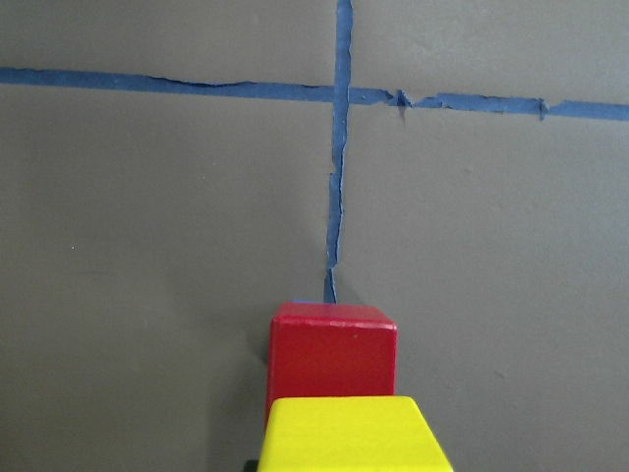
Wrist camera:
the depth at the yellow block? (Unit: centimetres) Roughly is fine. Answer in JSON.
Answer:
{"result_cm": 14}
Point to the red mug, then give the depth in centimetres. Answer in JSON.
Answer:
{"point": null, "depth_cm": null}
